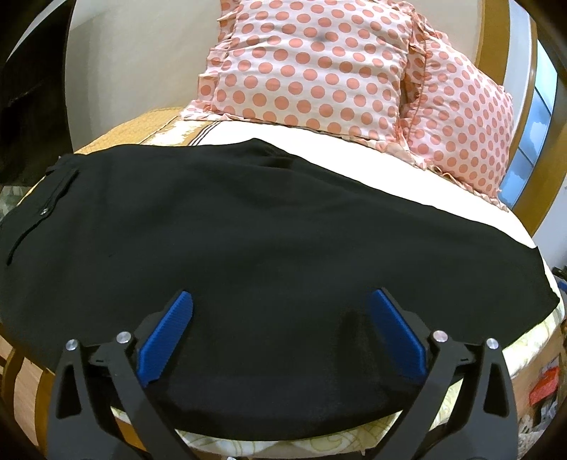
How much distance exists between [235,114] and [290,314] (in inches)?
16.74

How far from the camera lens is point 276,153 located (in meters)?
0.23

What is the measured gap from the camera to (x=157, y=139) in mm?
295

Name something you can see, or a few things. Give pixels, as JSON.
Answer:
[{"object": "floor", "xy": [522, 394]}]

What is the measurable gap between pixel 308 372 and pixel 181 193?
14.9 centimetres

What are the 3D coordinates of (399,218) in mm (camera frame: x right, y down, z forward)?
(112, -13, 189)

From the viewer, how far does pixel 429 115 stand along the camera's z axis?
391 millimetres

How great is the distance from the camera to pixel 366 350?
0.334ft

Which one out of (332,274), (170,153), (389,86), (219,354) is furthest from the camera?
(389,86)

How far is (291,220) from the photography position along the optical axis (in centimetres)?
16.6

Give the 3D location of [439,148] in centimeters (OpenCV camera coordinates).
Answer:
(37.7, -20.2, 39.9)

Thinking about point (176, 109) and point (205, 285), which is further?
point (176, 109)

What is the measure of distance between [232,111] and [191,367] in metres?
0.45

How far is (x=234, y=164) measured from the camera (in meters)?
0.19

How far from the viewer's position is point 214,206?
0.520ft

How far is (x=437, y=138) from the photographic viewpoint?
0.39 meters

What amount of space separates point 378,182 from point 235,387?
297mm
